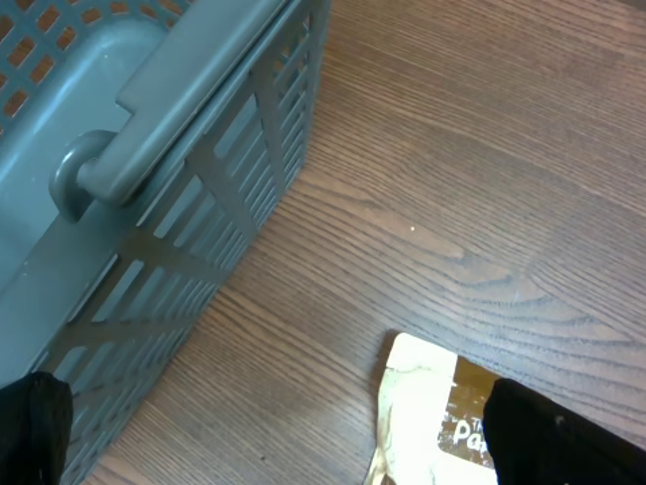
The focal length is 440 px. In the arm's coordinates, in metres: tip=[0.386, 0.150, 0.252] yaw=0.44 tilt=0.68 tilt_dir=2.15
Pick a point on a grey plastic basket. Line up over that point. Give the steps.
Grey plastic basket: at (62, 120)
Going straight down, the gripper lands at: (306, 356)
Error right in the image ≈ -0.217 m
Error up in the image ≈ 0.204 m
Image right, in the arm's axes = (cos(yaw), sin(yaw)) = (cos(0.44), sin(0.44)) = (0.905, 0.426)
Image up, in the arm's axes = (-sin(yaw), cos(yaw)) = (-0.426, 0.905)
Move = error right × image right + error up × image up = -0.217 × (0.905, 0.426) + 0.204 × (-0.426, 0.905) = (-0.283, 0.092) m
New position = tip + move = (0.386, 0.150) + (-0.283, 0.092) = (0.103, 0.242) m
Length of the move = √((-0.283)² + 0.092²) = 0.298 m
Lined up before the move (within 0.02 m)? 0.298 ≥ 0.02, so no
